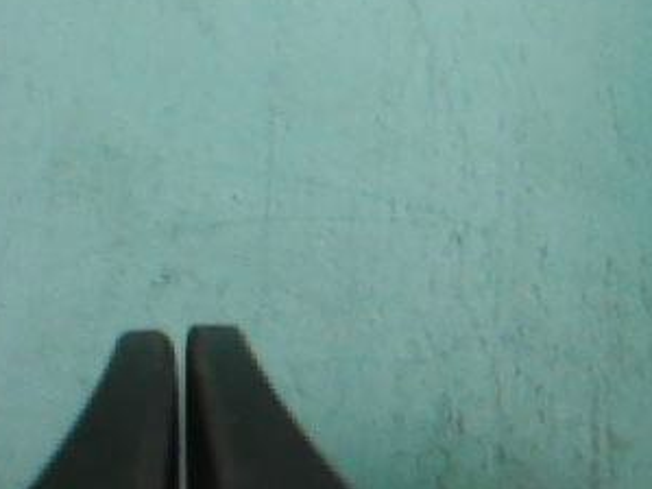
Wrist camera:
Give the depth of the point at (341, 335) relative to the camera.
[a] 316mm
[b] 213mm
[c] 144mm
[a] 316mm
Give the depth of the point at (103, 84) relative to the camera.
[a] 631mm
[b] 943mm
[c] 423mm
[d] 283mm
[d] 283mm
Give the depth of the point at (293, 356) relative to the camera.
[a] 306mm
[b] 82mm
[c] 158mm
[a] 306mm
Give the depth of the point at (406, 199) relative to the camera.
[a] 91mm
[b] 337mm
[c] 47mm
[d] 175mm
[b] 337mm
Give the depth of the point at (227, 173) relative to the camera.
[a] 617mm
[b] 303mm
[b] 303mm
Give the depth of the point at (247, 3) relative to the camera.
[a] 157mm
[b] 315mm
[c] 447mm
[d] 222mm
[b] 315mm
